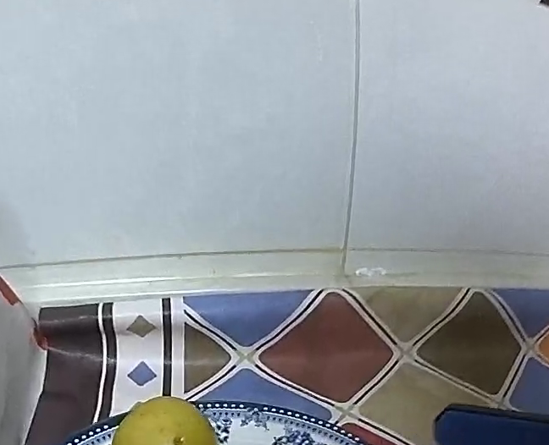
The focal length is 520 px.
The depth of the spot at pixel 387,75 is 30.5 cm.
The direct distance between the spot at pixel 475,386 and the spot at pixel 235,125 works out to 21.9 cm.
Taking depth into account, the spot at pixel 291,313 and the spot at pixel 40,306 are 15.5 cm apart.
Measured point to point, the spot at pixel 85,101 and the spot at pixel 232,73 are 8.3 cm apart.
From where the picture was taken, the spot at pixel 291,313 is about 31.2 cm away.
